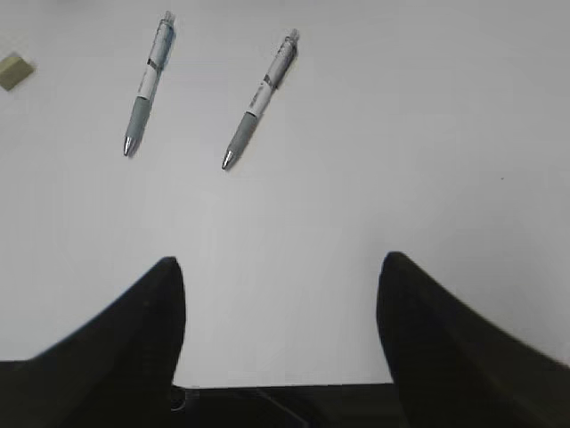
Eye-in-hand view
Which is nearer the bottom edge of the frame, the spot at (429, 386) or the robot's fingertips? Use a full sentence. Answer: The spot at (429, 386) is nearer the bottom of the frame than the robot's fingertips.
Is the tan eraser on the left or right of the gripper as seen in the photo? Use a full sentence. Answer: In this image, the tan eraser sits on the gripper's left.
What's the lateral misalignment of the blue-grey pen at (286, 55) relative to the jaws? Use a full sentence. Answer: Compared with the fingertips, the blue-grey pen at (286, 55) sits off to the side by 0.9 centimeters right.
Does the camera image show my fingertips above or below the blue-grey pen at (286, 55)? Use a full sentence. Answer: In the camera image, the fingertips are below the blue-grey pen at (286, 55).
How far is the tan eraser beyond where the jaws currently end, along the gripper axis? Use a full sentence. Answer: The along-axis distance from the fingertips to the tan eraser works out to 32.9 centimeters.
